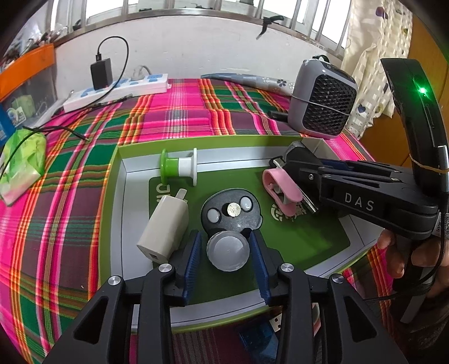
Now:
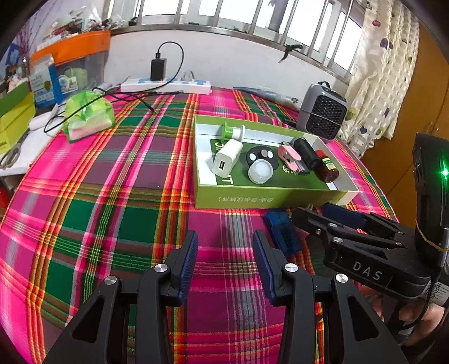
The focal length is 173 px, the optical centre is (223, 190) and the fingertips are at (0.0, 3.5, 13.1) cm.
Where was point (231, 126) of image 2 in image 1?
[175, 155]
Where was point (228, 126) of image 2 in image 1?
[171, 155]
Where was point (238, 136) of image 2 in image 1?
[189, 170]
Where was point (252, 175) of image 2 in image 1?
[214, 261]
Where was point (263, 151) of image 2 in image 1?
[232, 205]
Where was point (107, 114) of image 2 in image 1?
[30, 164]
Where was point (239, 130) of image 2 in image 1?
[189, 159]
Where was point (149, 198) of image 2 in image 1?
[76, 305]
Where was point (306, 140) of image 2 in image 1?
[305, 147]
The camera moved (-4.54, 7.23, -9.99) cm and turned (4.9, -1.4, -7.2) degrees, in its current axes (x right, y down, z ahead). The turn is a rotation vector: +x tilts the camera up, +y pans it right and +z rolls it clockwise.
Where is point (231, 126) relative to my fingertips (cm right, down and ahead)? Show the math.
Same point in image 1: (175, 155)
Lens distortion: small
Corrected for the turn = (175, 155) rotated by (-4.9, 1.4, 7.2) degrees = (184, 165)
Disparity in x = 184 − 231 = -47 px
Pixels from centre = 184 − 223 = -39 px
Depth = (focal length × move right − pixels from centre × move ahead) ÷ disparity = (173 × (-4.54) − (-39) × (-9.99)) ÷ (-47) = (-785.42 − 389.61) ÷ (-47) = -1175.03 ÷ (-47) = 25.0 cm
Right of the camera ≈ 1.1 cm
Down from the camera ≈ -9.7 cm
Offset = (right, down, depth) − fingertips = (1.1, -9.7, 25.0) − (0.0, 3.5, 13.1) = (1.1, -13.2, 11.9) cm
If I closed now, would that point be between the fingertips? no
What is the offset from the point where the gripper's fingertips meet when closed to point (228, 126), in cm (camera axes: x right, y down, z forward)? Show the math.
Same point in image 1: (171, 155)
Lens distortion: small
Corrected for the turn = (171, 155) rotated by (-4.9, 1.4, 7.2) degrees = (180, 165)
Disparity in x = 180 − 228 = -48 px
Pixels from centre = 180 − 223 = -43 px
Depth = (focal length × move right − pixels from centre × move ahead) ÷ disparity = (173 × (-4.54) − (-43) × (-9.99)) ÷ (-48) = (-785.42 − 429.57) ÷ (-48) = -1214.99 ÷ (-48) = 25.3 cm
Right of the camera ≈ 0.8 cm
Down from the camera ≈ -9.9 cm
Offset = (right, down, depth) − fingertips = (0.8, -9.9, 25.3) − (0.0, 3.5, 13.1) = (0.8, -13.4, 12.2) cm
If I closed now, would that point be between the fingertips? no
